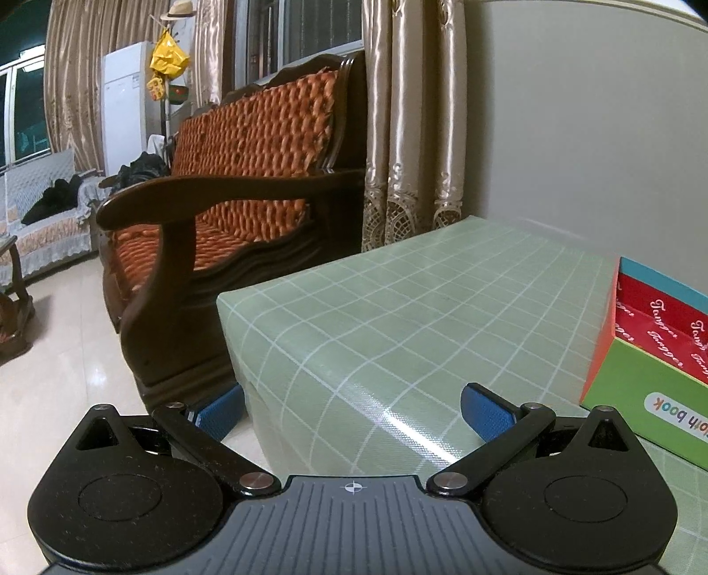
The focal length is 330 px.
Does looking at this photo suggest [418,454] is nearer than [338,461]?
Yes

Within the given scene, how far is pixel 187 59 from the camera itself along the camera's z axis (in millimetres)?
1498

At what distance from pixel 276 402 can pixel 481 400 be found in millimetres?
183

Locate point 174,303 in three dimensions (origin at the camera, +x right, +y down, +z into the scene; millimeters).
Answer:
(-334, -4, 558)

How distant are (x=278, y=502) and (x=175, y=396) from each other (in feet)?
2.201

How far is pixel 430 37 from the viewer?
20.39 inches

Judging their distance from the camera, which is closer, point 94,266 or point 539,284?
point 539,284

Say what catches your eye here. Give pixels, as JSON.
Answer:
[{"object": "box", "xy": [655, 367]}]

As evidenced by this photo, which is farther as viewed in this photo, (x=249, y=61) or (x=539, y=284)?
(x=249, y=61)

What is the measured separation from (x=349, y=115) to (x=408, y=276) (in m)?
0.553

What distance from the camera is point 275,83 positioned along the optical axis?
940 millimetres

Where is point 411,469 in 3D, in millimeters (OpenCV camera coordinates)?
(33, 94, 171)

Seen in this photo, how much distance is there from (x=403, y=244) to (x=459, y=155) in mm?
326

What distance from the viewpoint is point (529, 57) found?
0.469m

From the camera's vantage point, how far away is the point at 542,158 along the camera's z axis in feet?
1.801

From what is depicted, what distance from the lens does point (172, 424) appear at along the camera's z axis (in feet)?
0.260

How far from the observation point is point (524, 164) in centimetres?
58.5

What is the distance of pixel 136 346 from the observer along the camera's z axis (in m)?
0.527
